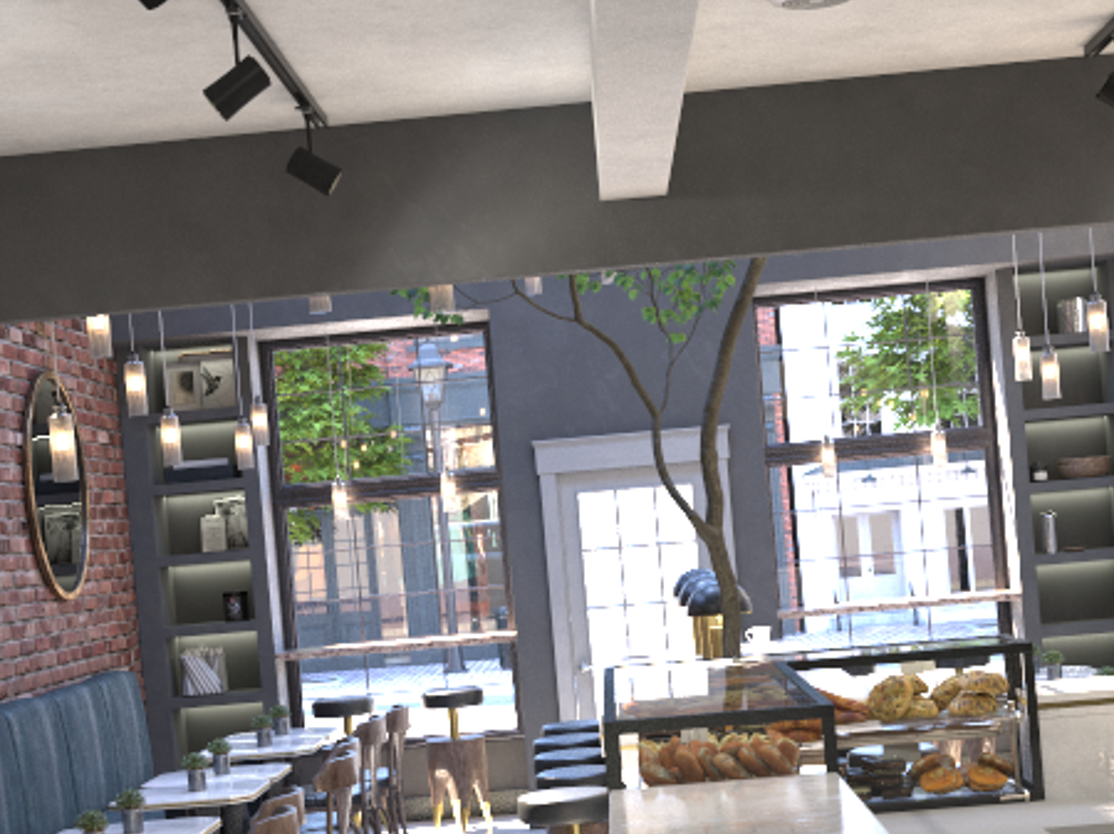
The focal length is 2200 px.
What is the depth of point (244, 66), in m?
4.910
